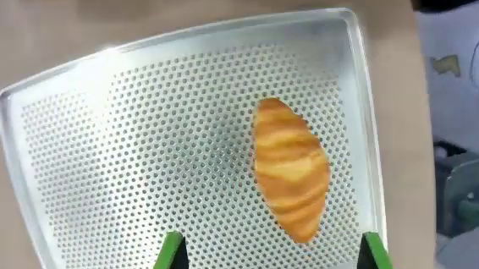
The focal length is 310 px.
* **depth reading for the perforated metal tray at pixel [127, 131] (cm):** 28.0
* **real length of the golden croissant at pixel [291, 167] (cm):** 12.5
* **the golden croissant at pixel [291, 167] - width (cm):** 6.8
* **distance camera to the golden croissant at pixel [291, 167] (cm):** 26.0
